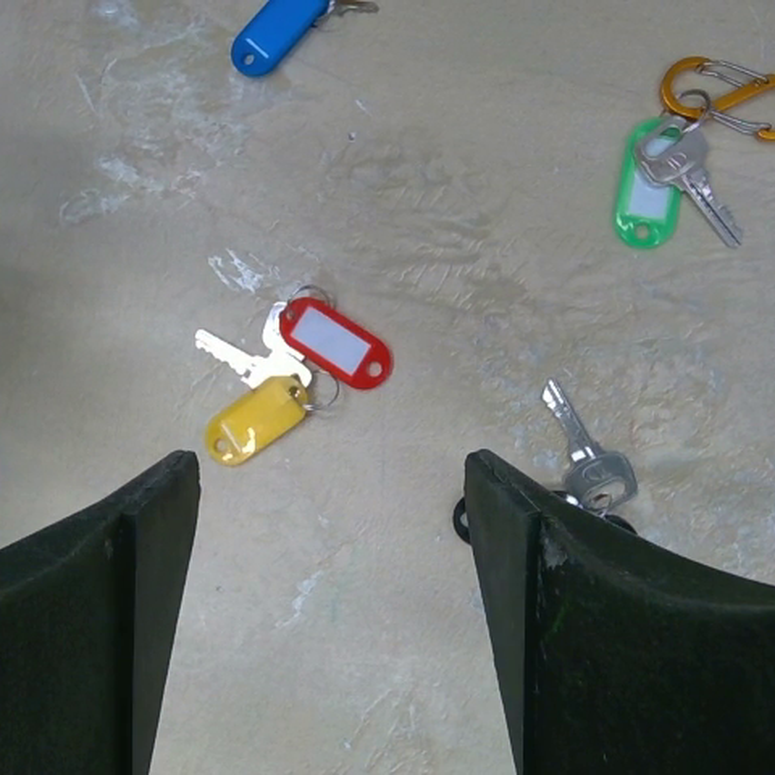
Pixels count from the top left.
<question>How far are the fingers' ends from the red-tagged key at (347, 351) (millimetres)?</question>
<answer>It's 108 mm.</answer>
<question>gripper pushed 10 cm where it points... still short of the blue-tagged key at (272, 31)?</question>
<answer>Yes</answer>
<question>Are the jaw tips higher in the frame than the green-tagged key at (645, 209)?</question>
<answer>No.</answer>
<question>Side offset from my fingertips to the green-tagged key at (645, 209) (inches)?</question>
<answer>Approximately 4.6 in right.</answer>
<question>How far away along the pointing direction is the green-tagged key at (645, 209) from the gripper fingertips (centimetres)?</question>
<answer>Looks like 12.1 cm.</answer>
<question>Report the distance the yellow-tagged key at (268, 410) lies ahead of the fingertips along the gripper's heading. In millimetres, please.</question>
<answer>74 mm in the pointing direction.</answer>
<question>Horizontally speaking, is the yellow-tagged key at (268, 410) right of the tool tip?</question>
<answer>No</answer>
